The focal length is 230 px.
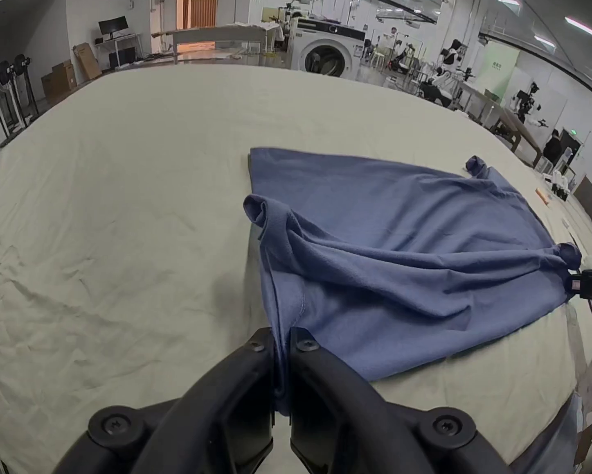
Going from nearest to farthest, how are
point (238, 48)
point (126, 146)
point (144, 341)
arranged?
point (144, 341)
point (126, 146)
point (238, 48)

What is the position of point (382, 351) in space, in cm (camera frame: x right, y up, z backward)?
(6.7, -8.8, -15.8)

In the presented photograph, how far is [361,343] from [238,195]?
198 mm

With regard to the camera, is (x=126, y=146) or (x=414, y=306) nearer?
(x=414, y=306)

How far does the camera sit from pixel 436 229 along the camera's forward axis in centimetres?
24.2

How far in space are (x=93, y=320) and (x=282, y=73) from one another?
2.914 feet

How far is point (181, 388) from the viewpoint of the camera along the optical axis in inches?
5.07

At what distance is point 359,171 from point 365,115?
0.295 metres

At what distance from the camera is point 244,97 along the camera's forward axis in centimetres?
47.1

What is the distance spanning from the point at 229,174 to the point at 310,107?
31.6cm

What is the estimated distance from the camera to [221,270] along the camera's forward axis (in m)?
0.195

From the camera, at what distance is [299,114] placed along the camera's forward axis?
437mm

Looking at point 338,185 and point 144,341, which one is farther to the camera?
point 338,185

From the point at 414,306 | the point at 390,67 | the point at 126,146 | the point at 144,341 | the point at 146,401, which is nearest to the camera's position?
the point at 146,401

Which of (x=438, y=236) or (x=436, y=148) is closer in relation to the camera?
(x=438, y=236)

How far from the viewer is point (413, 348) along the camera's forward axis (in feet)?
0.526

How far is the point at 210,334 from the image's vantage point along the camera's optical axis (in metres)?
0.159

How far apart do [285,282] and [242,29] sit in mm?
1937

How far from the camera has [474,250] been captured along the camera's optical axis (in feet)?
0.770

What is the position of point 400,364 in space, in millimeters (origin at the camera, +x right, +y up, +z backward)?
(81, -98, -151)

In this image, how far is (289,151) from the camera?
311 mm

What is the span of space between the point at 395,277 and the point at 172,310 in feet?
0.610

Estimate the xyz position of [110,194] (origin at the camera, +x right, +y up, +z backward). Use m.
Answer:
(-0.228, 0.051, -0.222)
